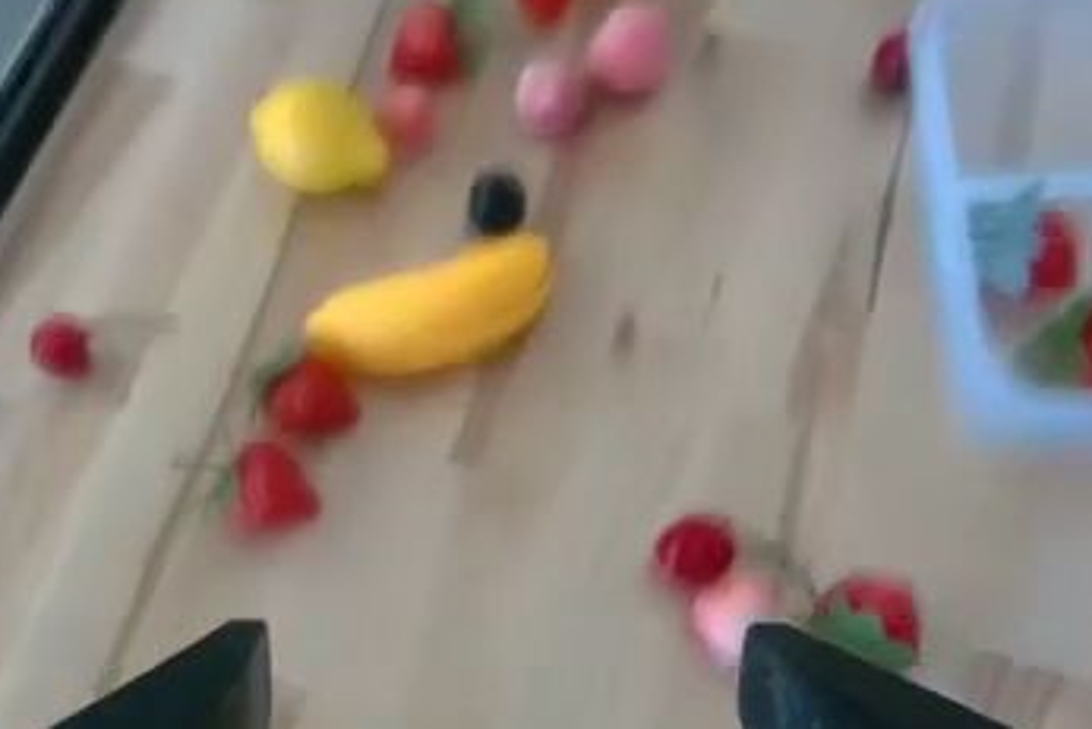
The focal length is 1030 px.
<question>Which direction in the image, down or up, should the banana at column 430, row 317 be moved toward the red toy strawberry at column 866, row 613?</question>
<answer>down</answer>
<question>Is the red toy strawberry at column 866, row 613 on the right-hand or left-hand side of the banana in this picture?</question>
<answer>right</answer>
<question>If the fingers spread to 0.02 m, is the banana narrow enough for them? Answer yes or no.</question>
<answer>no</answer>
